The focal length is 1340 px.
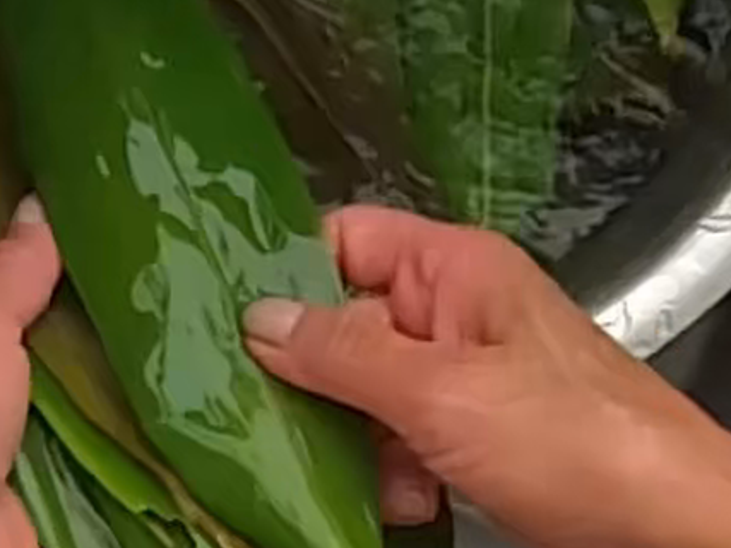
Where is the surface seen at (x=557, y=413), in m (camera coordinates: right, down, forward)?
(0.038, 0.028, 0.285)

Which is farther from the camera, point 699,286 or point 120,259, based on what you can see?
point 699,286

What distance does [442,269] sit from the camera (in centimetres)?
31.8

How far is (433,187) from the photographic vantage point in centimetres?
50.4

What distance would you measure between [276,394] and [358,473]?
0.03 m

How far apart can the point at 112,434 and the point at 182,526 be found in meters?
0.03

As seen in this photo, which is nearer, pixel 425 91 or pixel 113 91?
pixel 113 91

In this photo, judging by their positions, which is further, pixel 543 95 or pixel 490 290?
pixel 543 95

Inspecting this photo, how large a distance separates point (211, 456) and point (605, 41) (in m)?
0.26

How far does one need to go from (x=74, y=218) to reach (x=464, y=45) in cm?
20.8

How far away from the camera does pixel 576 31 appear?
0.51m

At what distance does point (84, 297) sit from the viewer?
1.088 ft

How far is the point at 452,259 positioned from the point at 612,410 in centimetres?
5.4

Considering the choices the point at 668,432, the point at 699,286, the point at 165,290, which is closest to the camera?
the point at 668,432

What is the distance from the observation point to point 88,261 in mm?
336

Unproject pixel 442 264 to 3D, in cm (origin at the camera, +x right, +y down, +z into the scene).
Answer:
(1.7, -0.2, 31.8)

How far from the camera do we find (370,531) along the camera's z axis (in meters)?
0.31

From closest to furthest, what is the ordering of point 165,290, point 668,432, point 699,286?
1. point 668,432
2. point 165,290
3. point 699,286

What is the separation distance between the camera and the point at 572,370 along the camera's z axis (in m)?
0.29

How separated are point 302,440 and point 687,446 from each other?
8.5cm

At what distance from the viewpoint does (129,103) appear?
350mm

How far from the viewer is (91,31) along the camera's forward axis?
35.5 centimetres

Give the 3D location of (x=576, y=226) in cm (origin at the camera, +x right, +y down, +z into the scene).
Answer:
(7.5, -1.8, 50.7)
